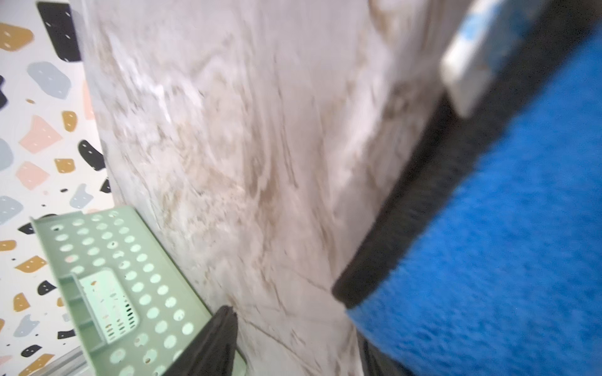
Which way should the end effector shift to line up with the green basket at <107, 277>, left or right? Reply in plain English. Relative to the end effector, the green basket at <107, 277> falls on the left.
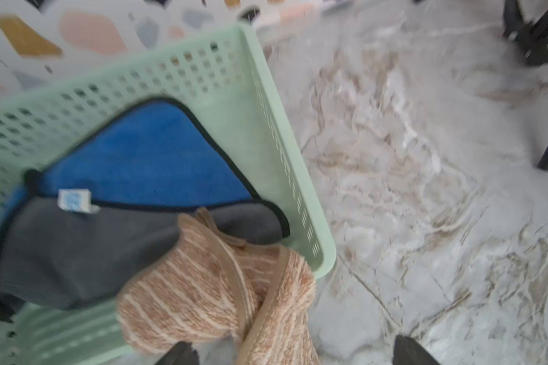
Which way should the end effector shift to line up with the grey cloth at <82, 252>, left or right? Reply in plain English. Relative to the end effector, the grey cloth at <82, 252> falls on the left.
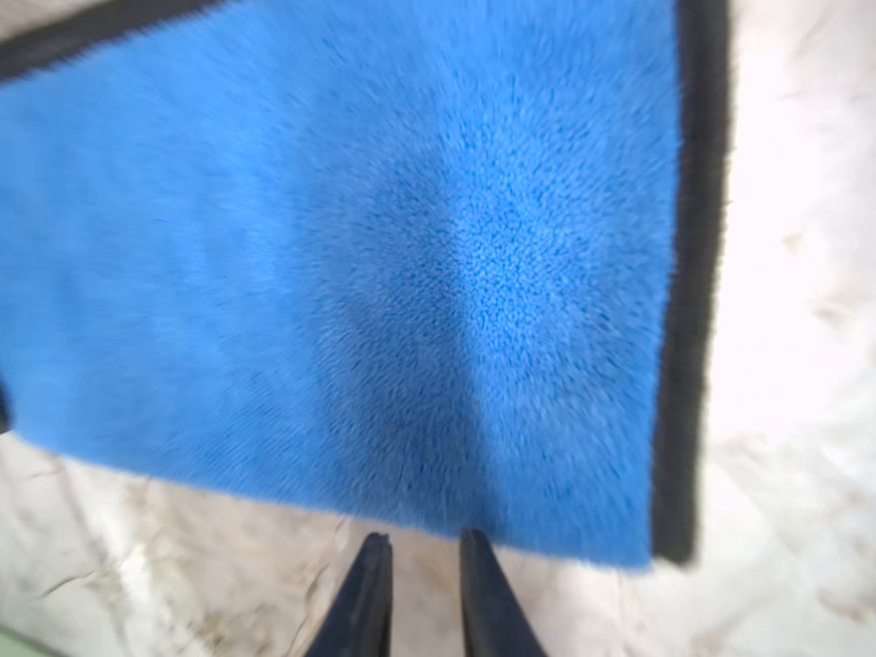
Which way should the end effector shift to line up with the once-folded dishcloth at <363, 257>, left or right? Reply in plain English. Relative to the end effector, the once-folded dishcloth at <363, 257> falls on the left.
